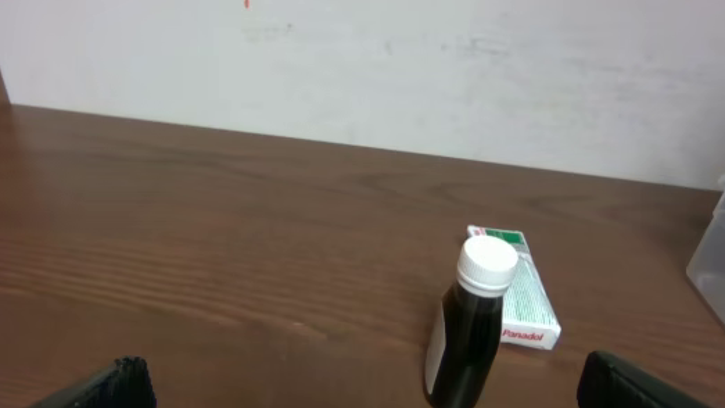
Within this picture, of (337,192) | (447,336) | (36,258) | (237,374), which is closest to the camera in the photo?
(447,336)

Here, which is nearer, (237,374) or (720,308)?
(237,374)

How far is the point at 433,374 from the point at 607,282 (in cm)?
23.1

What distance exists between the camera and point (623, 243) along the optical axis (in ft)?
1.55

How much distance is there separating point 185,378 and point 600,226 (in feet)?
1.46

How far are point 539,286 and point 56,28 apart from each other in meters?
0.66

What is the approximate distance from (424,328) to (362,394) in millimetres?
79

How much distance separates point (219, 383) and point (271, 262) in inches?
5.00

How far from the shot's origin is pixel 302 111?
1.996 ft

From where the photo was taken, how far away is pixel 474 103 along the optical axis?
1.899 feet

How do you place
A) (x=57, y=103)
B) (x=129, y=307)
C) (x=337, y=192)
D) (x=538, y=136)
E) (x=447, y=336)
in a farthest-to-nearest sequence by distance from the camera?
(x=57, y=103) > (x=538, y=136) > (x=337, y=192) > (x=129, y=307) > (x=447, y=336)

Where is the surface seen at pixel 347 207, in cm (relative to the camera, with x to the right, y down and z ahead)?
(-1.7, 0.4, 48.5)

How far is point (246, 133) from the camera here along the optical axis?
62.8cm

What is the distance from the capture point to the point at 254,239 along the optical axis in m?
0.42

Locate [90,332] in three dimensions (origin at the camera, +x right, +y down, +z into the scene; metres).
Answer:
(-0.189, 0.089, 0.306)

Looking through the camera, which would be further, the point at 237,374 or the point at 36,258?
the point at 36,258

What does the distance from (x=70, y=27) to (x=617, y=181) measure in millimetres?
751

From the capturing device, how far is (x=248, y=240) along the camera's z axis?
1.364 feet

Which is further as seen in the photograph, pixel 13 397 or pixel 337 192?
pixel 337 192

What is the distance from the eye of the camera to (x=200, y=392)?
274 millimetres

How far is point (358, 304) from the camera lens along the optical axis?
35.6 cm

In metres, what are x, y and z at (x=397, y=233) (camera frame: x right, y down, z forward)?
(0.034, 0.030, 0.448)

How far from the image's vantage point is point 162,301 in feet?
1.11
